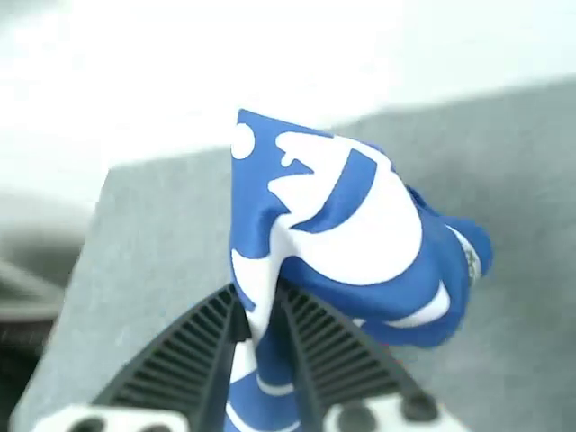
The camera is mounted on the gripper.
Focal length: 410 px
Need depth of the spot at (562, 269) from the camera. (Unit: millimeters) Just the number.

314

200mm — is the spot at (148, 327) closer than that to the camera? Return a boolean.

False

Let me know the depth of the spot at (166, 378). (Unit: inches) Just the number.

3.4

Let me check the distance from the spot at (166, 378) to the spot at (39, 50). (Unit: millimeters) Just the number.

477

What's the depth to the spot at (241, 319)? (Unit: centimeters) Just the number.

11.8

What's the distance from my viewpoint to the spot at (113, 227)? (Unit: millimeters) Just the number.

513

